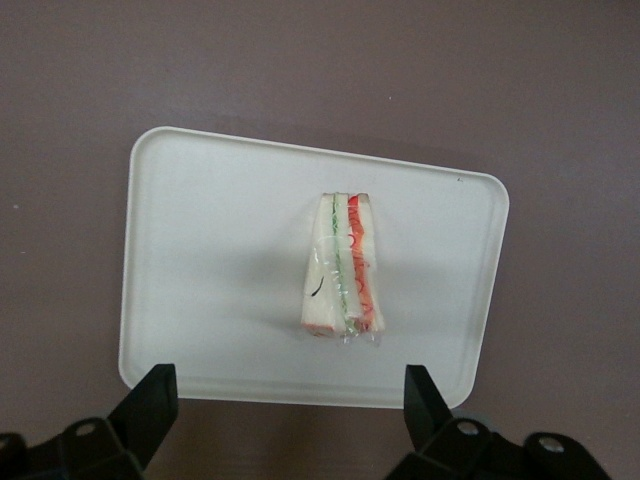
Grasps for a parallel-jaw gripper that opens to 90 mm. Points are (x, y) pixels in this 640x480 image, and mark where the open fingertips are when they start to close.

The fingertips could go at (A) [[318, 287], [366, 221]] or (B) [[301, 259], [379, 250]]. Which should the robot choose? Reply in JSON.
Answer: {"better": "B", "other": "finger_hits_object"}

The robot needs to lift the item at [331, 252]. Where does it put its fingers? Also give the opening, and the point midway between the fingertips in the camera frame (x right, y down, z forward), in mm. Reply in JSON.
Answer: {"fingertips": [[297, 271], [384, 273]], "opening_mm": 84, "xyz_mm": [18, 26, 371]}

